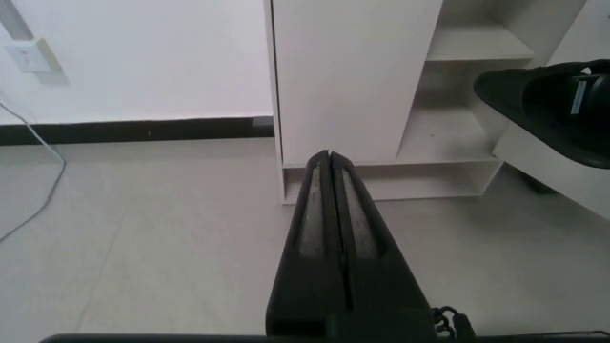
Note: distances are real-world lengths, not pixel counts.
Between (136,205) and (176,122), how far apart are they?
0.225 m

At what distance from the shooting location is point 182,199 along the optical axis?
0.696 m

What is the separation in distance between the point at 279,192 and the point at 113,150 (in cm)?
44.5

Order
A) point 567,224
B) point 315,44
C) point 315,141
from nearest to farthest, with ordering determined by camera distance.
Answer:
point 315,44 < point 315,141 < point 567,224

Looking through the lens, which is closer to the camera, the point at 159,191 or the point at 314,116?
the point at 314,116

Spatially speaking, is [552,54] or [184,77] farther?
[184,77]

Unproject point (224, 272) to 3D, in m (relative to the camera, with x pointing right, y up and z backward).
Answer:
(-0.144, -0.183, -0.588)

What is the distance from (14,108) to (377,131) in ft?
2.713

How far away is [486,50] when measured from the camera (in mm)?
532

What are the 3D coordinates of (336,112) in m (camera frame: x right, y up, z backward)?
(0.058, 0.101, -0.514)

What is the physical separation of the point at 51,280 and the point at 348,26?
669 millimetres

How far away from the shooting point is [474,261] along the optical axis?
613mm

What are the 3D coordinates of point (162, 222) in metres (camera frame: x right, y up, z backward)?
(-0.290, -0.100, -0.656)

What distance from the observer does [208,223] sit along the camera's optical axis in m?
0.658

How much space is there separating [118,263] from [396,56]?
60.9 cm

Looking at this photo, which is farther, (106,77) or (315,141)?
(106,77)

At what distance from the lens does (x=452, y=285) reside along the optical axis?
58.1cm

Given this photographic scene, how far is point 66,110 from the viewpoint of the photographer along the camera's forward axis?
74.6cm

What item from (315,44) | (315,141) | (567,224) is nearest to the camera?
(315,44)

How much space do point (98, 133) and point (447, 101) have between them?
0.850 meters

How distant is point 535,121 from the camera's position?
0.306 metres

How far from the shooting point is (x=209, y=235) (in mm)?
638

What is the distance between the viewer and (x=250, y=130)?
31.99 inches
